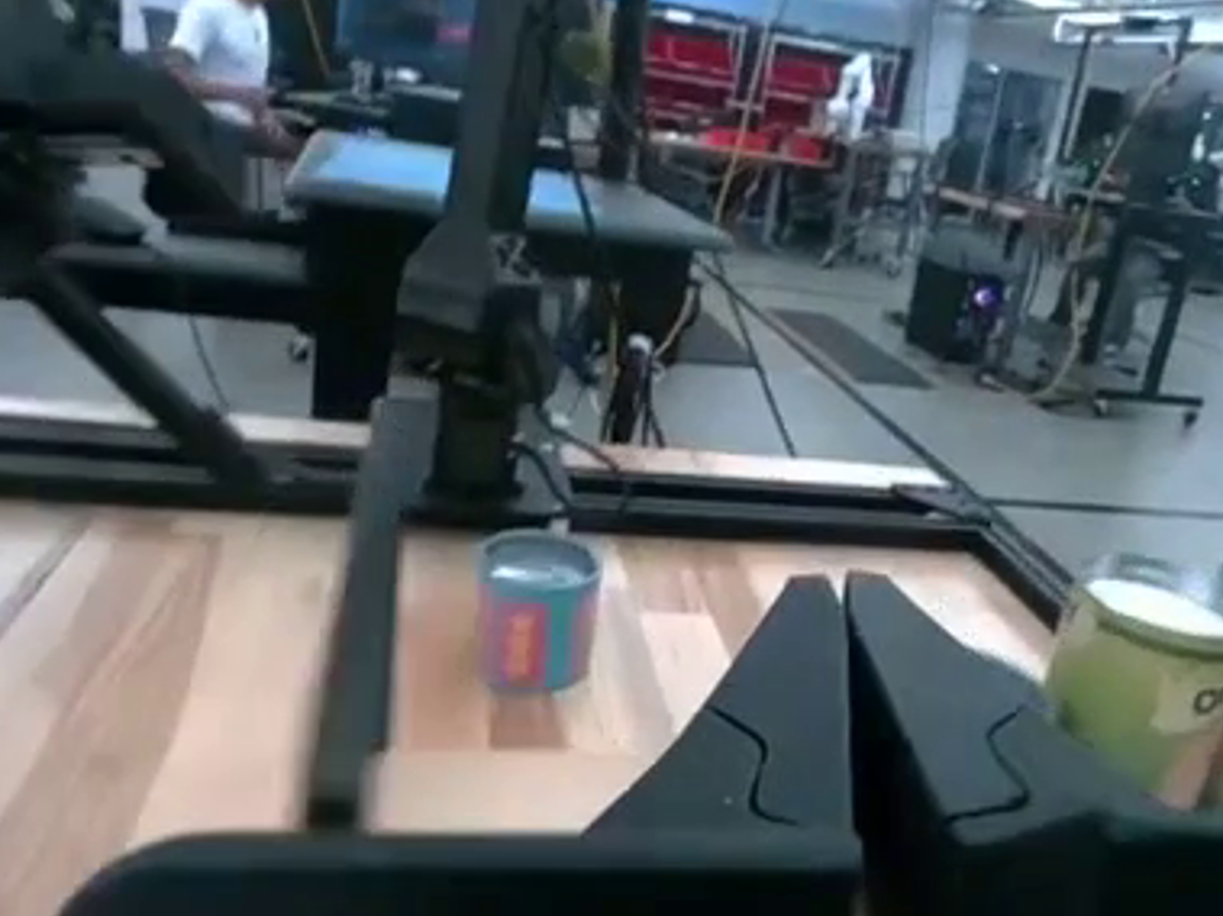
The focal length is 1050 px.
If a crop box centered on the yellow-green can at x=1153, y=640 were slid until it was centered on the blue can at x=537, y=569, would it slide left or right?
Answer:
left
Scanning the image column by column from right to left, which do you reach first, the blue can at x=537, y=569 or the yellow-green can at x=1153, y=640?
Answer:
the yellow-green can
